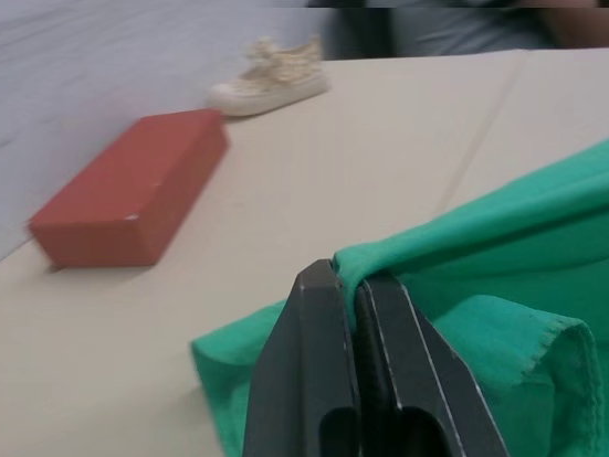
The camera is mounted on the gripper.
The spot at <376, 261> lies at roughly 8.3 cm from the camera.
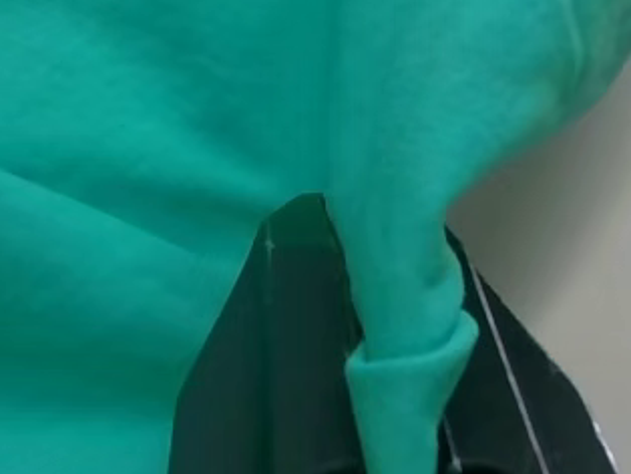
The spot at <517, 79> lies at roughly 6.5 cm from the camera.
